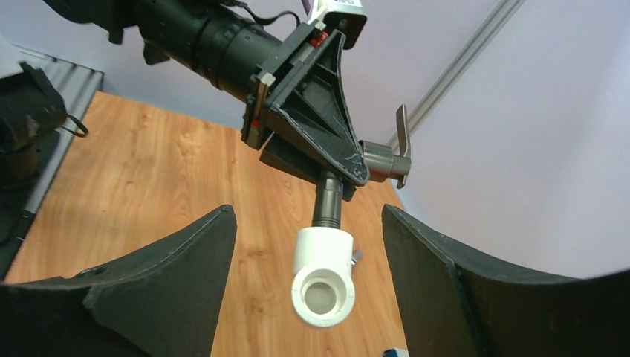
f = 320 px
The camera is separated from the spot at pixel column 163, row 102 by 69.5 cm.
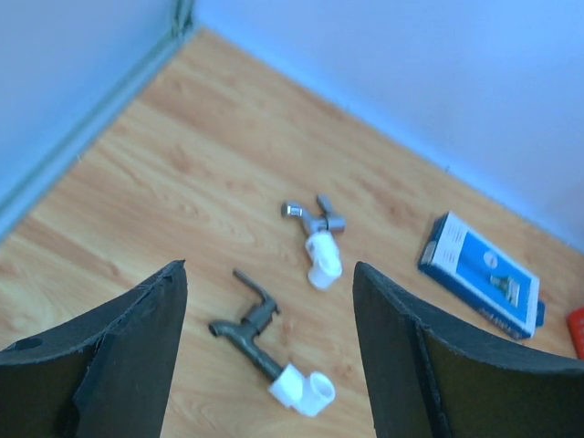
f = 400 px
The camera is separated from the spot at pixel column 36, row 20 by 36.9 cm.
